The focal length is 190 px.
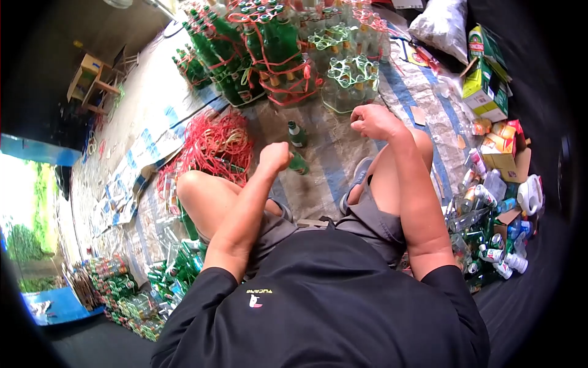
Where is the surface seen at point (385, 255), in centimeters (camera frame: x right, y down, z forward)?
(23.8, 18.9, 38.1)

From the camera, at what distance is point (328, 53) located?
730mm

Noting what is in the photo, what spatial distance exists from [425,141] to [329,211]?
0.583 m

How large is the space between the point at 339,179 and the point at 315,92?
17.23 inches

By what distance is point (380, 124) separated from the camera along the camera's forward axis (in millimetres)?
331

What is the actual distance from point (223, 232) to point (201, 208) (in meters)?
0.097

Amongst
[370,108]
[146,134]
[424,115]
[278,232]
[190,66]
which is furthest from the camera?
[146,134]

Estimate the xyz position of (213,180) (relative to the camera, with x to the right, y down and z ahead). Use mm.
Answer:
(-193, 11, 473)

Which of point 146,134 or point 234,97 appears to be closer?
point 234,97

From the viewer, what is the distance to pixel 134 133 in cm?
121.2

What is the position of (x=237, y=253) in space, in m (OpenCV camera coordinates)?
(-0.102, 0.161, 0.365)

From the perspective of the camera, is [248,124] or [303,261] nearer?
[303,261]

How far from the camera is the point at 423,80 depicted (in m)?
0.744

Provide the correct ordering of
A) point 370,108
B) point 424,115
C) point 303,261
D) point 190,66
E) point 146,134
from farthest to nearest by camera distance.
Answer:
point 146,134 > point 190,66 > point 424,115 > point 370,108 > point 303,261

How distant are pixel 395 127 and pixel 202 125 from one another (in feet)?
3.080

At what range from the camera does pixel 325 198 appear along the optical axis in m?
0.853

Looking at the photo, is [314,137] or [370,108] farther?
[314,137]

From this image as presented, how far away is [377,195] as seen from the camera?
0.408 metres

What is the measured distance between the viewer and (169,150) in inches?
41.57

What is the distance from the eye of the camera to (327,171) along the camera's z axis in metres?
0.872

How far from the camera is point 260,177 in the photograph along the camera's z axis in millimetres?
455

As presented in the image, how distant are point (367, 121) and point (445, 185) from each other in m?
0.740

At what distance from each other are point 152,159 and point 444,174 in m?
1.805
